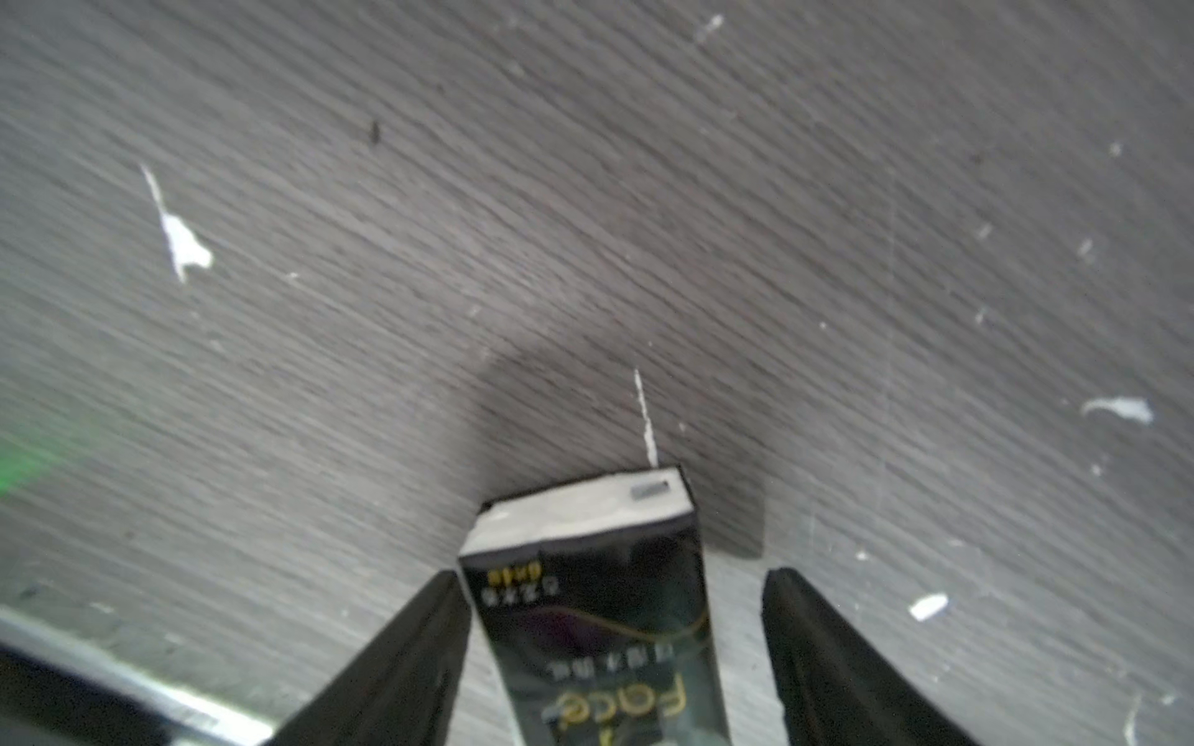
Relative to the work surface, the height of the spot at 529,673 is 24 mm.
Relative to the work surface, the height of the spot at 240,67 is 0 mm.
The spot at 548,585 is 23 mm above the work surface.
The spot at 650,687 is 24 mm above the work surface.
